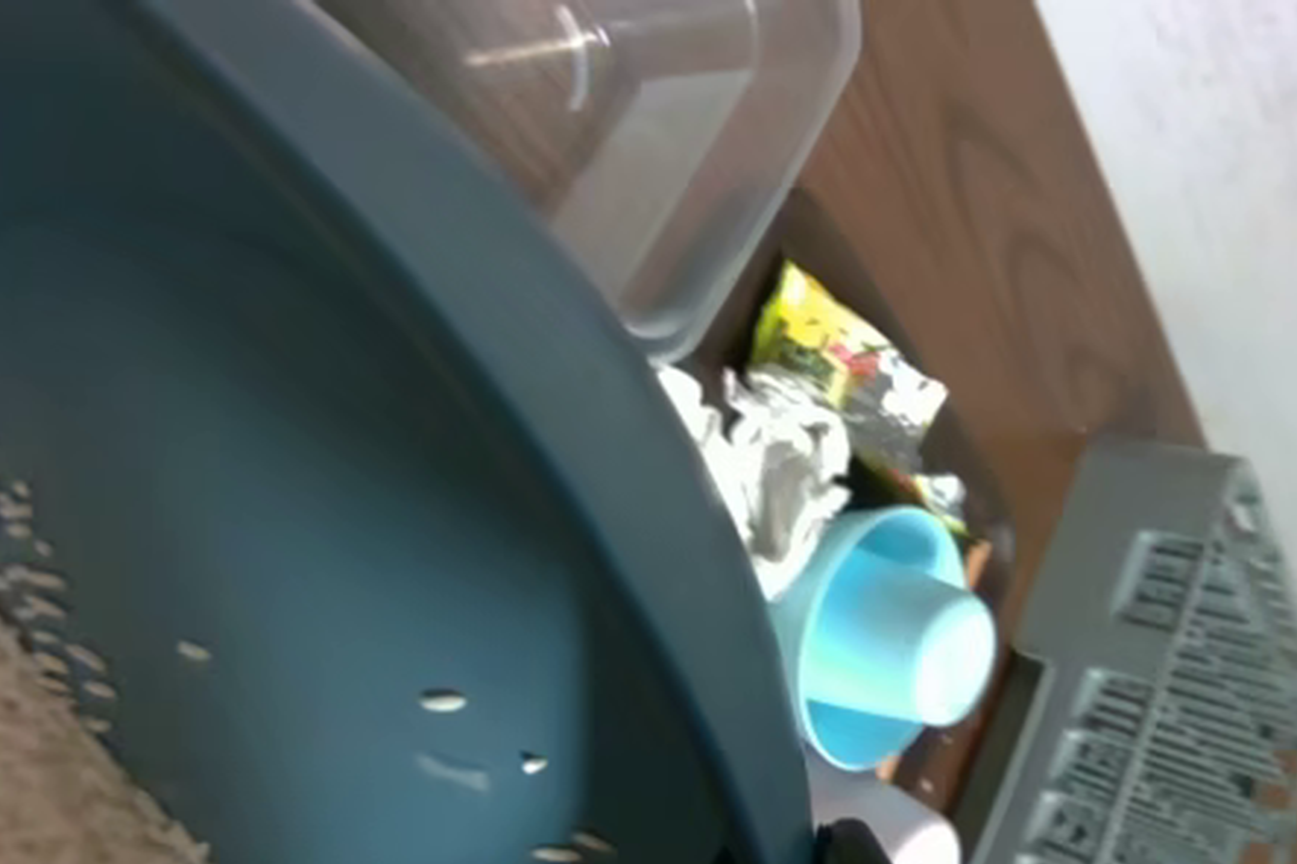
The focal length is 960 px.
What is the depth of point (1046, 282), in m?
0.574
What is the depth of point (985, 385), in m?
0.542
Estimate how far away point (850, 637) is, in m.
0.394
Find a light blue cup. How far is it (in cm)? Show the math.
Location: (882, 625)
Edge pixels: (823, 536), (923, 728)
Size in the image = sqrt((923 - 823)**2 + (728 - 536)**2) = 216 px
Real size ~ 8.9 cm
Distance from the camera = focal length * real size / size in the image = 960 * 8.9 / 216 = 39.6 cm
